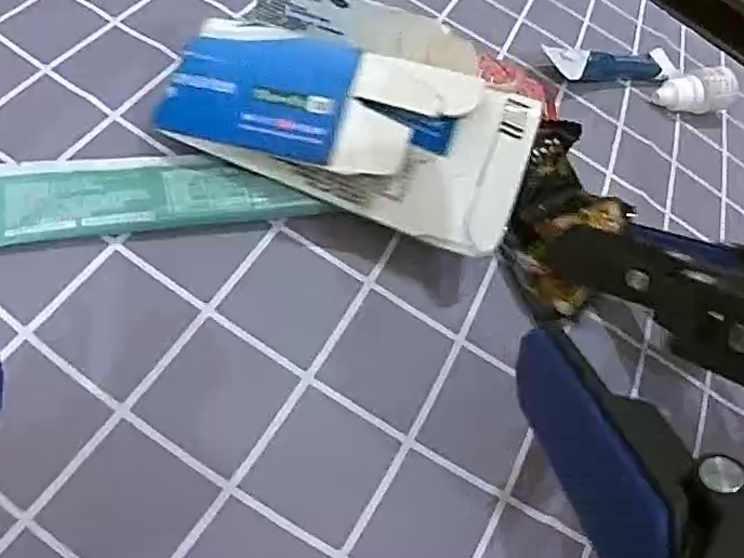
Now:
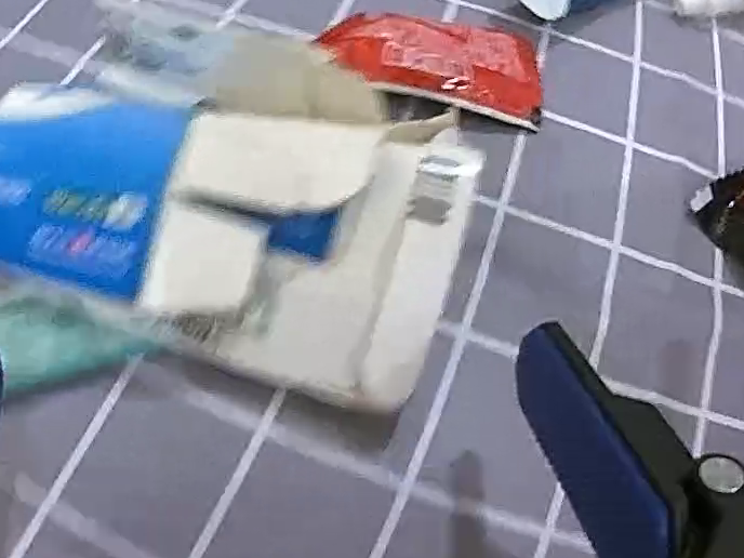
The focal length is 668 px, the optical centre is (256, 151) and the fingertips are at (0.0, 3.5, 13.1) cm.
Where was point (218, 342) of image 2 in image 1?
[369, 201]
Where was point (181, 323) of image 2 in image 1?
[344, 186]
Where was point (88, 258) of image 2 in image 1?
[292, 131]
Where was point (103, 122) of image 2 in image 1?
[296, 48]
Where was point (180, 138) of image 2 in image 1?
[355, 65]
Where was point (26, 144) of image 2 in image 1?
[231, 54]
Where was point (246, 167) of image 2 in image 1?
[401, 88]
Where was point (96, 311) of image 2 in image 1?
[280, 173]
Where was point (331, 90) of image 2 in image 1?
[450, 52]
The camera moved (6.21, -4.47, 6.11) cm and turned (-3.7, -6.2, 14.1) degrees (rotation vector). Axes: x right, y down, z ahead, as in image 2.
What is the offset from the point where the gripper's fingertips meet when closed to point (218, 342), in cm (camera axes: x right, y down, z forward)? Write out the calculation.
Match in image 1: (369, 201)
Lens distortion: small
Corrected for the turn = (369, 201) rotated by (3.7, 6.2, -14.1) degrees = (448, 120)
Disparity in x = 448 - 218 = 230 px
Pixels from centre = 448 - 256 = 192 px
Depth = (focal length · move right - pixels from centre · move ahead) / disparity = (668 · 6.21 - 192 · 6.11) / 230 = (4148.28 - 1173.12) / 230 = 2975.16 / 230 = 12.9 cm
Right of the camera = (x - centre x) · depth / focal length = (218 - 256) · 12.9 / 668 = -0.7 cm
Down from the camera = (y - centre y) · depth / focal length = (342 - 151) · 12.9 / 668 = 3.7 cm
From the fingertips = (right, down, depth) - fingertips = (-0.7, 3.7, 12.9) - (0.0, 3.5, 13.1) = (-0.7, 0.2, -0.2) cm
If I closed now, would that point be between the fingertips? yes
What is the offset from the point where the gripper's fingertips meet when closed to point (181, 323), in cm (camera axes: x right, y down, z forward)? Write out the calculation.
Match in image 1: (344, 186)
Lens distortion: small
Corrected for the turn = (344, 186) rotated by (3.7, 6.2, -14.1) degrees = (419, 112)
Disparity in x = 419 - 181 = 238 px
Pixels from centre = 419 - 256 = 163 px
Depth = (focal length · move right - pixels from centre · move ahead) / disparity = (668 · 6.21 - 163 · 6.11) / 238 = (4148.28 - 995.93) / 238 = 3152.35 / 238 = 13.2 cm
Right of the camera = (x - centre x) · depth / focal length = (181 - 256) · 13.2 / 668 = -1.5 cm
Down from the camera = (y - centre y) · depth / focal length = (323 - 151) · 13.2 / 668 = 3.4 cm
From the fingertips = (right, down, depth) - fingertips = (-1.5, 3.4, 13.2) - (0.0, 3.5, 13.1) = (-1.5, -0.1, 0.1) cm
If I closed now, would that point be between the fingertips? yes
